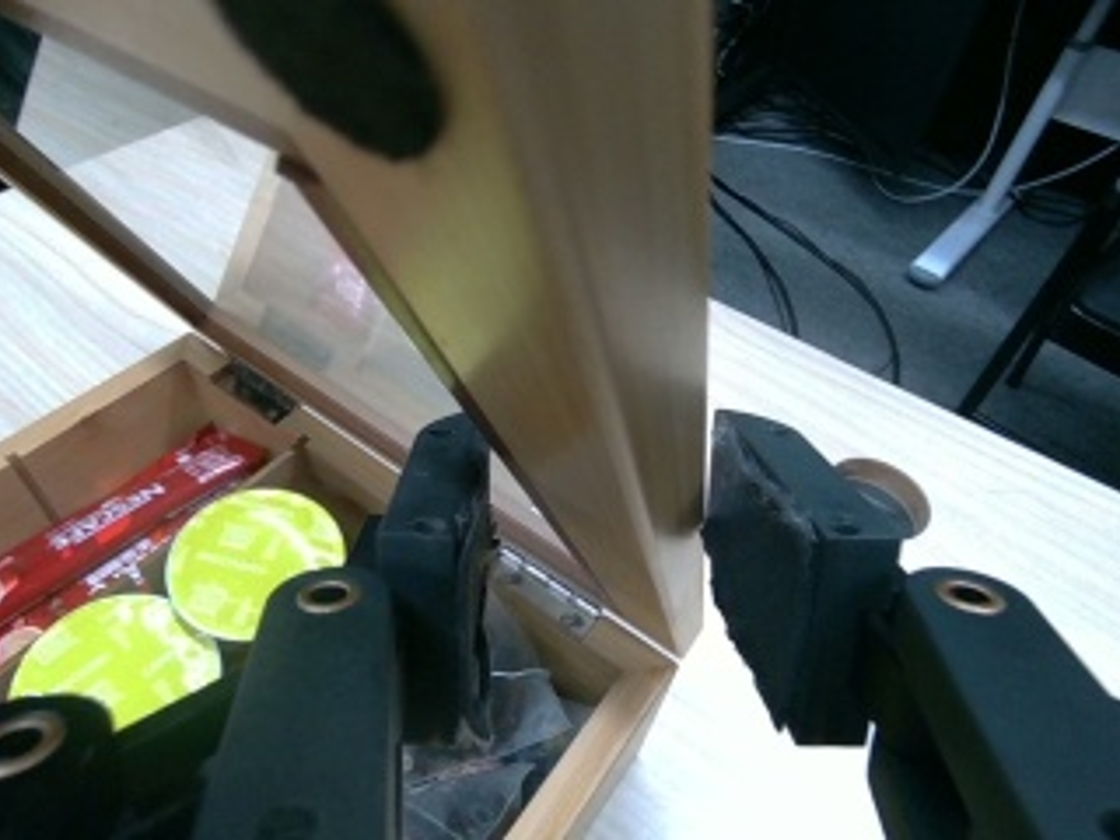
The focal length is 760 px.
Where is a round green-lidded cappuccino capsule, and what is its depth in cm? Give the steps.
Location: (260, 537)
Opposite edges: (179, 613), (313, 500)
Size in the image = √((313 - 179)² + (613 - 500)²) = 175 px
Physical size ≈ 5.3 cm
Distance from the camera = focal length · physical size / size in the image = 760 · 5.3 / 175 = 23.0 cm
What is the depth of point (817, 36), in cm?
173.6
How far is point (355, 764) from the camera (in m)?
0.051
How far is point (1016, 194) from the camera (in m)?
1.762
